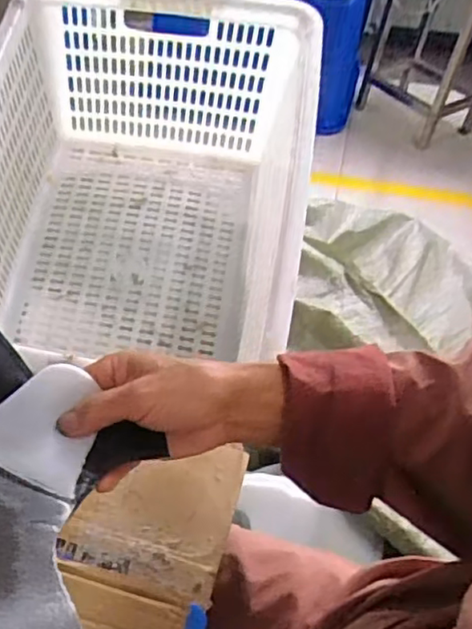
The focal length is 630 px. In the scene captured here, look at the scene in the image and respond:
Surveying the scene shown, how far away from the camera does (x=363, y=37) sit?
2.178 meters

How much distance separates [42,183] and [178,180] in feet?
0.694

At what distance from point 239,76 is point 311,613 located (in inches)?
29.09

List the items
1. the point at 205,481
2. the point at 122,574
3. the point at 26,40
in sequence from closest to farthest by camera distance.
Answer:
the point at 122,574
the point at 205,481
the point at 26,40

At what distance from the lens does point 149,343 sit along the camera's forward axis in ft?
2.869

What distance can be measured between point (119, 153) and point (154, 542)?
73.5 cm

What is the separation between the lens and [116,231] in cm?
96.8

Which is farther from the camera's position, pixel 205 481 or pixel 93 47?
pixel 93 47

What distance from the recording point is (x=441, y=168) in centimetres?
209.4

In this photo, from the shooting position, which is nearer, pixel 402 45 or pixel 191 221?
pixel 191 221

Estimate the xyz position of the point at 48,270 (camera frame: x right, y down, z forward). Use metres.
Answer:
(-0.275, -0.063, 0.902)

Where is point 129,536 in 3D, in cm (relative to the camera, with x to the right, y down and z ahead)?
(-8.7, 18.4, 49.3)

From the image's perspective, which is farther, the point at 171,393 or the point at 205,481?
the point at 205,481

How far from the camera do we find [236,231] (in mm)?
990

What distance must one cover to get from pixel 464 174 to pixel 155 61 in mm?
1359

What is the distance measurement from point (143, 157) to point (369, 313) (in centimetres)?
44.2

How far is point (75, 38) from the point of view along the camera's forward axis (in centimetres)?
92.9

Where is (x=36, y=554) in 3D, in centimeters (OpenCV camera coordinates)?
(-11.2, 13.6, 32.6)

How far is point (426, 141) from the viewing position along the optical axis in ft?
6.931

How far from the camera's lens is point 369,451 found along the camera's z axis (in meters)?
0.431

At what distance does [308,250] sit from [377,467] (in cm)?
57.2

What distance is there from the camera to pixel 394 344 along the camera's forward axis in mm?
929

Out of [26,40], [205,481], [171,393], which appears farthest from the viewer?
[26,40]
